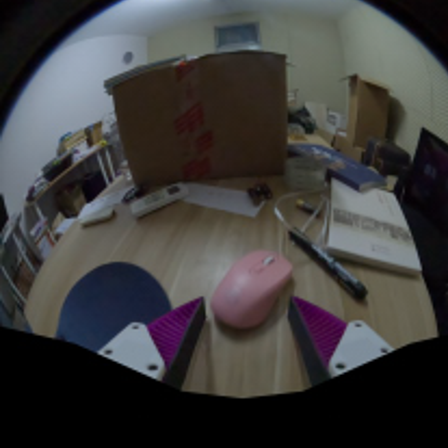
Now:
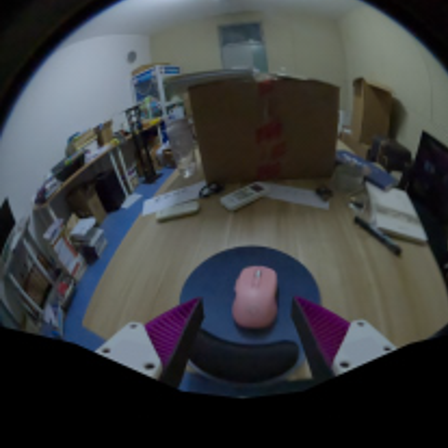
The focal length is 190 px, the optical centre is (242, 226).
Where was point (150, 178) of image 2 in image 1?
hidden
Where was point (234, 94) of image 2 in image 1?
[151, 84]
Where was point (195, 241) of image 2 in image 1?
[93, 250]
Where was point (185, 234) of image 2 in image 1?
[90, 242]
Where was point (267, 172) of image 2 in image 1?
[194, 170]
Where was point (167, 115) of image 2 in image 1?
hidden
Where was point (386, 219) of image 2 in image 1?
[349, 234]
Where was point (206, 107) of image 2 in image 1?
[126, 103]
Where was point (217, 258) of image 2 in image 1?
[96, 271]
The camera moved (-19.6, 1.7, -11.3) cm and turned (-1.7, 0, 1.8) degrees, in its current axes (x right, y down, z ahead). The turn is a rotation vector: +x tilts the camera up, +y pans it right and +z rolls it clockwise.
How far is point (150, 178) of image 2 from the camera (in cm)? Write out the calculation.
Match in image 1: hidden, so can't triangulate
Depth ≈ 245.9 cm
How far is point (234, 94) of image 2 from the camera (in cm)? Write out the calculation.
Match in image 1: (151, 84)
Lens distortion: too large to triangulate
Depth ≈ 39.6 cm
